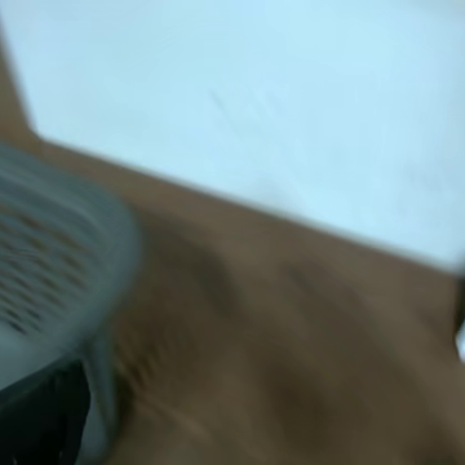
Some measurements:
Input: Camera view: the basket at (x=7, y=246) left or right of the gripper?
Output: left
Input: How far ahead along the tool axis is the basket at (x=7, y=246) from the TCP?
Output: 0.230 m
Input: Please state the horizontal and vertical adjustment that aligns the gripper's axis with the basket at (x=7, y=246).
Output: left: 0.232 m, then down: 0.088 m
